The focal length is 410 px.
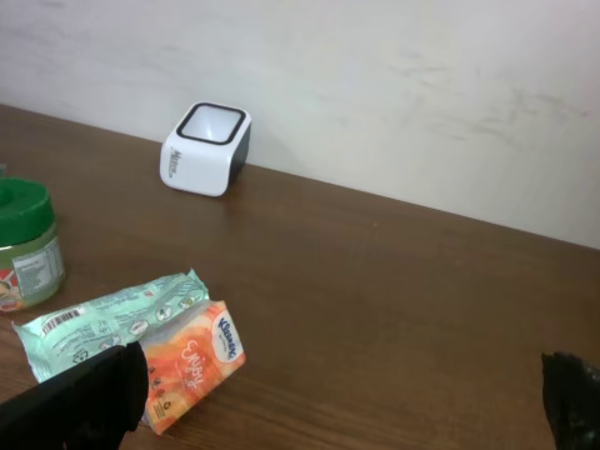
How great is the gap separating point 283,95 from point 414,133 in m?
0.200

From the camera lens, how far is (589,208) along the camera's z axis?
557mm

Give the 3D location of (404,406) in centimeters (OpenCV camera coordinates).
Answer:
(7.8, 13.5, 29.5)

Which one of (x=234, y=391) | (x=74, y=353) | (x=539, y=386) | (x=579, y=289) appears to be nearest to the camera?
(x=74, y=353)

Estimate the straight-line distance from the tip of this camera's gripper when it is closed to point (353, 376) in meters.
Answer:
0.238

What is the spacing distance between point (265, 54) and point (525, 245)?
46.0 cm

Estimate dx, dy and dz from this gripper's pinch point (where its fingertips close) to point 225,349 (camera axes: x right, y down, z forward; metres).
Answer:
(-0.058, 0.050, 0.187)

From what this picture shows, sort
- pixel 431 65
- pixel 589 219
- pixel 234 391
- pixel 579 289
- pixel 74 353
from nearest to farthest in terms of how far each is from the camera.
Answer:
pixel 74 353, pixel 234 391, pixel 579 289, pixel 431 65, pixel 589 219

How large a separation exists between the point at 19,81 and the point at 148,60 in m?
0.242

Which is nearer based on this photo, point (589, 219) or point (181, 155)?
point (181, 155)

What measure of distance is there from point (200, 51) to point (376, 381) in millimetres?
517

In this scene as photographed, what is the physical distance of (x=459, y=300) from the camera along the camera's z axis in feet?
1.371

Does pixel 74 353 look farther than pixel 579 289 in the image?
No

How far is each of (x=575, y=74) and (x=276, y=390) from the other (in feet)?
1.718

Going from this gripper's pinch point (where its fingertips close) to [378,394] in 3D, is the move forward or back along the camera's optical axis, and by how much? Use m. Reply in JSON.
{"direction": "forward", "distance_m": 0.208}

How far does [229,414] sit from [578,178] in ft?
1.818

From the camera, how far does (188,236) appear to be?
453 mm

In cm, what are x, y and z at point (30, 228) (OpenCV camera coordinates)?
(-19.2, 0.2, 30.7)

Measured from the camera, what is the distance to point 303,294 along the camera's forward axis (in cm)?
39.5

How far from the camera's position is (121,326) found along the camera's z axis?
28.6cm

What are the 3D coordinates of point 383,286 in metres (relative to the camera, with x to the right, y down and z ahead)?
(0.088, 0.065, 0.423)

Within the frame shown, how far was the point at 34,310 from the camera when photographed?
1.095 ft

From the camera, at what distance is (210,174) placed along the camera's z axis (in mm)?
527

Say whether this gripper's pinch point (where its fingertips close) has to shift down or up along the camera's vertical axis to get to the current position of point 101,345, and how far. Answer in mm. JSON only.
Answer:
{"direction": "down", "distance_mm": 43}

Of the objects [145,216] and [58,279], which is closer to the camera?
[58,279]

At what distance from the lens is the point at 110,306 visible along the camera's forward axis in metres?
0.306

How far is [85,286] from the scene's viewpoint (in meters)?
0.365
